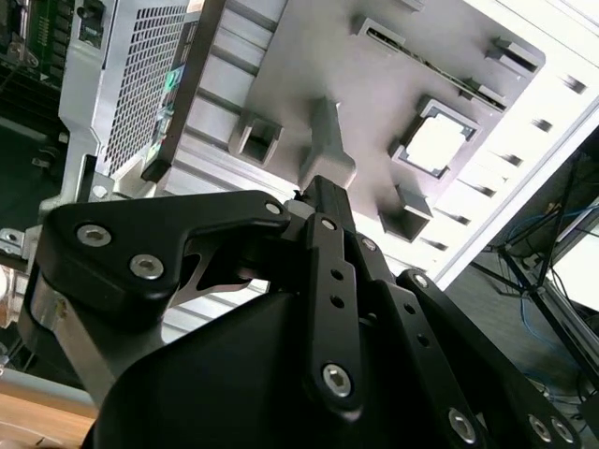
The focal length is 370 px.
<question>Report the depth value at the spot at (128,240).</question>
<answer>0.076 m</answer>
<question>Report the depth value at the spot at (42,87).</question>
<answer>0.323 m</answer>
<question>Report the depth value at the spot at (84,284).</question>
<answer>0.068 m</answer>
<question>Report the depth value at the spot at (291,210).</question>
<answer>0.131 m</answer>
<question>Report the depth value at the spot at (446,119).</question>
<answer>0.330 m</answer>
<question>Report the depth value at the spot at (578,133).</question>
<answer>0.350 m</answer>
